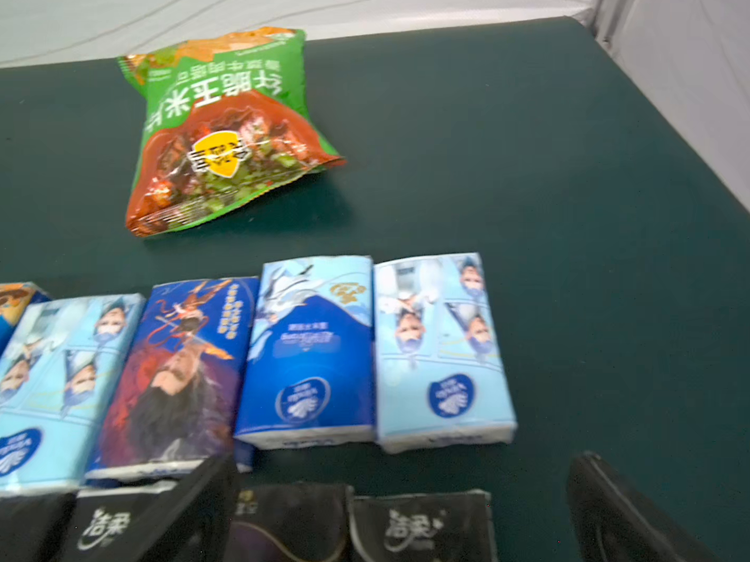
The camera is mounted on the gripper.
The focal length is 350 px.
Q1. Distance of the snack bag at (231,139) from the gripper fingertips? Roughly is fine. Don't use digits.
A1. Twenty centimetres

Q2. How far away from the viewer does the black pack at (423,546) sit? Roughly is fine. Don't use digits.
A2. Eleven centimetres

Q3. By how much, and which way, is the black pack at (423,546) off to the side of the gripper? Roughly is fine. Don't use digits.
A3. Right by one centimetre

